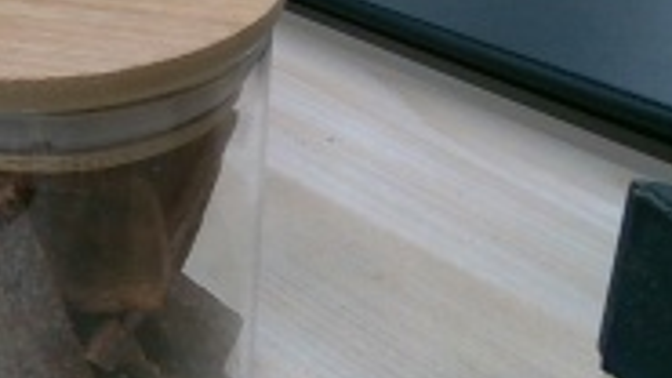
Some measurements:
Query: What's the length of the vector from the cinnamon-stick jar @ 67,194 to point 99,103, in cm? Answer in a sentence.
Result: Going straight from the cinnamon-stick jar @ 67,194 to point 99,103 covers 1.6 cm.
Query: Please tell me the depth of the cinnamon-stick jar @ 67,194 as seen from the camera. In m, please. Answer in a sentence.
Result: The cinnamon-stick jar @ 67,194 sits 0.101 m from the camera.
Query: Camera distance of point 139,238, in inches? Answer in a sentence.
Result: Looking through the camera, point 139,238 is about 4.3 in away.
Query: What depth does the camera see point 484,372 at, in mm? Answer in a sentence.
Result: The z-distance from the camera to point 484,372 is 177 mm.
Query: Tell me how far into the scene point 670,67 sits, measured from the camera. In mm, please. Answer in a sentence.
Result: From the lens, point 670,67 is about 278 mm away.
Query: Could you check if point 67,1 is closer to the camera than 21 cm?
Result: Yes
